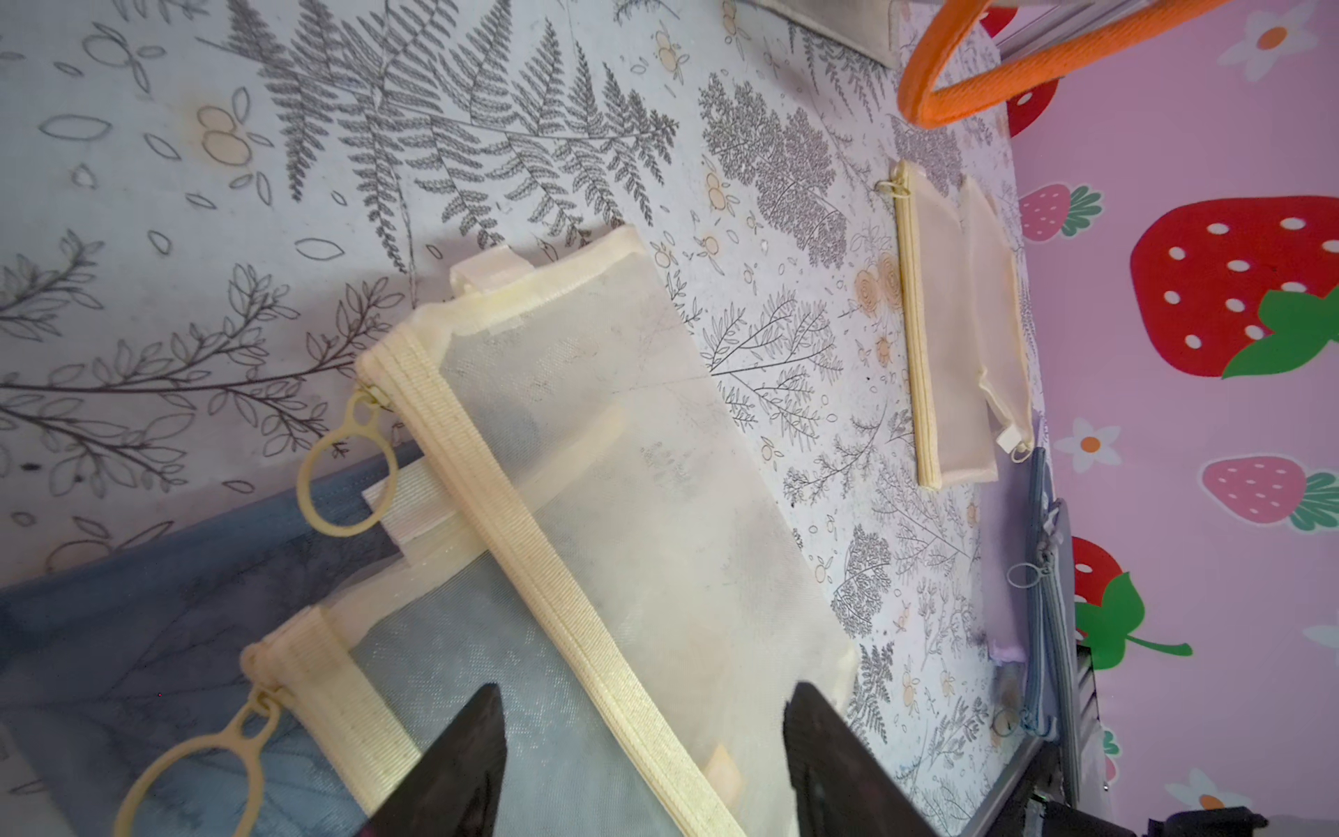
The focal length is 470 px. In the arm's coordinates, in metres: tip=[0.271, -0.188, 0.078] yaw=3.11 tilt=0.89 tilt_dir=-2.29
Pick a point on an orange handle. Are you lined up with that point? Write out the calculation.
Orange handle: pixel (932, 109)
Going straight down, the gripper lands at: (523, 637)
Gap right in the image ≈ 0.164 m
Gap up in the image ≈ 0.214 m
Image right, in the arm's axes = (cos(yaw), sin(yaw)) = (cos(3.11), sin(3.11)) = (-1.000, 0.032)
Image up, in the arm's axes = (-sin(yaw), cos(yaw)) = (-0.032, -1.000)
Move = gap right · image right + gap up · image up = 0.164 · (-1.000, 0.032) + 0.214 · (-0.032, -1.000) = (-0.171, -0.209) m
Goal = tip + move = (0.271, -0.188) + (-0.171, -0.209) = (0.100, -0.397) m
Length of the move = √((-0.171)² + (-0.209)²) = 0.270 m
Lined up (within 0.02 m)? 0.270 ≥ 0.02, so no
